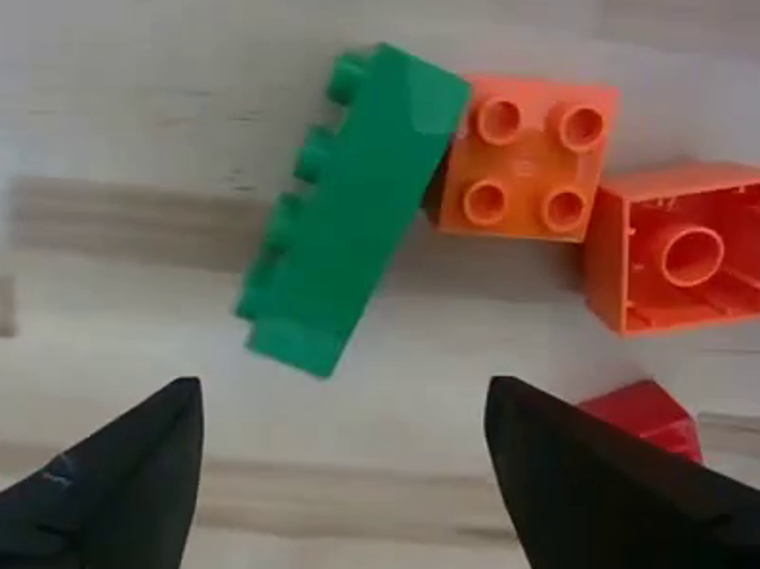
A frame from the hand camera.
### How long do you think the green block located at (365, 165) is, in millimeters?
I make the green block located at (365, 165) about 63 mm.

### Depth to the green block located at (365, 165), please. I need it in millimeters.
Close to 115 mm.

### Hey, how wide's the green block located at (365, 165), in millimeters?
Maybe 21 mm.

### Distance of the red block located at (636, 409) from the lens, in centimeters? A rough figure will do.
Estimated at 16 cm.

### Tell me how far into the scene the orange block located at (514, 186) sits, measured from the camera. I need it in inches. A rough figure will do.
The orange block located at (514, 186) sits about 5 in away.

